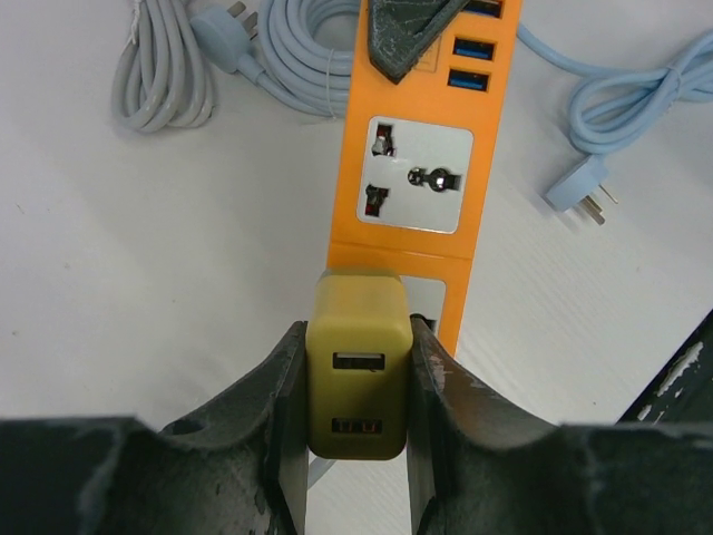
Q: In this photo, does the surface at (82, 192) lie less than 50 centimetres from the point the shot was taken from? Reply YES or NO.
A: YES
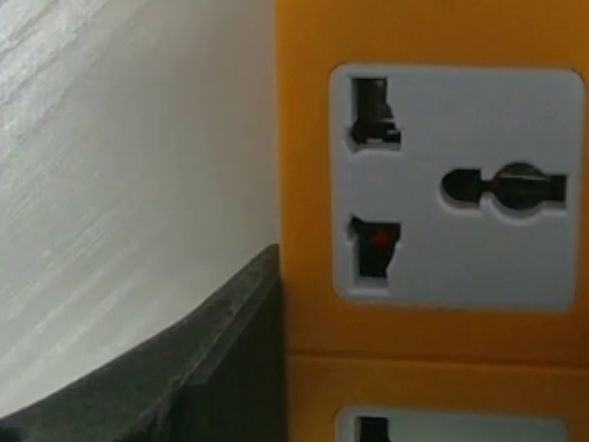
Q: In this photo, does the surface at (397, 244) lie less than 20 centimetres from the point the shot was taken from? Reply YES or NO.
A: YES
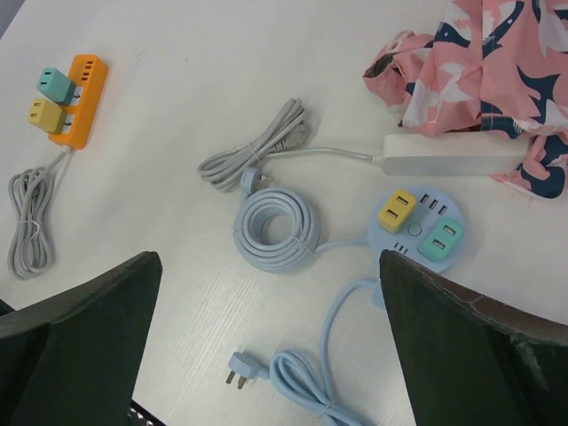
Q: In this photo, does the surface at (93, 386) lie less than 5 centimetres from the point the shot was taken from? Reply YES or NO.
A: NO
